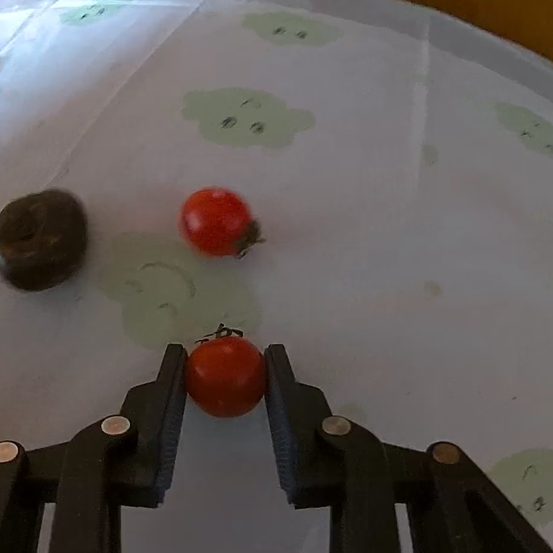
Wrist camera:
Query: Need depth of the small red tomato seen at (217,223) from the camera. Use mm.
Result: 131 mm.
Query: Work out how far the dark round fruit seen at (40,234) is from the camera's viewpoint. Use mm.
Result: 131 mm.
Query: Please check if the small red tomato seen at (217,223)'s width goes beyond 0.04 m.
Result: No.
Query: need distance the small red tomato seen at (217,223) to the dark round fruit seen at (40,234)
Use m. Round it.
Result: 0.07 m.
